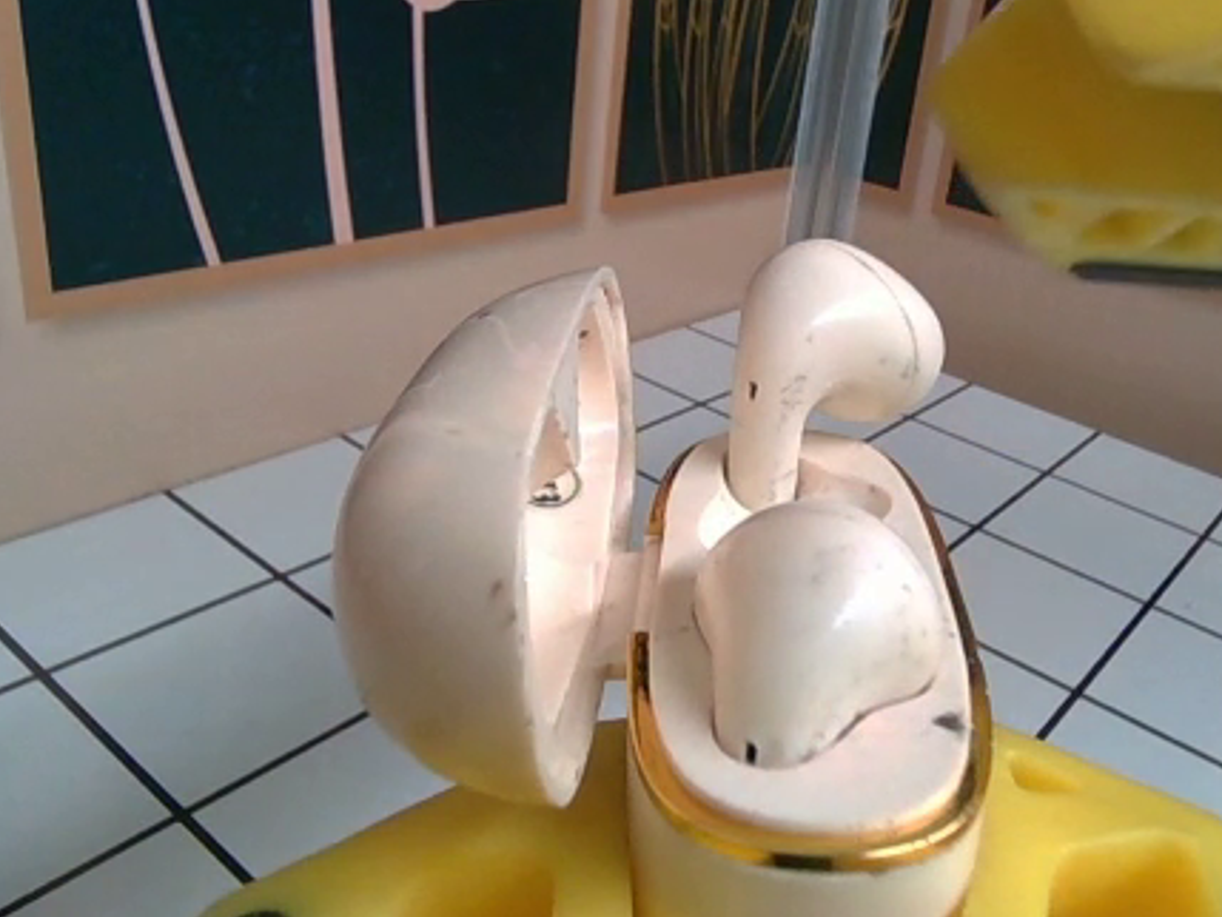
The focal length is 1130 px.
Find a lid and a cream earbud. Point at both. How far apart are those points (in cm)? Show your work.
Lid: at (488, 502), depth ≈ 7.1 cm
Cream earbud: at (816, 605), depth ≈ 7.1 cm
Offset in the image plane ≈ 2.2 cm
Depth offset = 7.1 - 7.1 = 0.0 cm
Straight-line distance = √(offset in the image plane² + depth offset²) = √(2.2² + 0.0²) = 2.2 cm
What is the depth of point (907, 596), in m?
0.074
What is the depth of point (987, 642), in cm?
53.3
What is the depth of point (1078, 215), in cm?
13.6
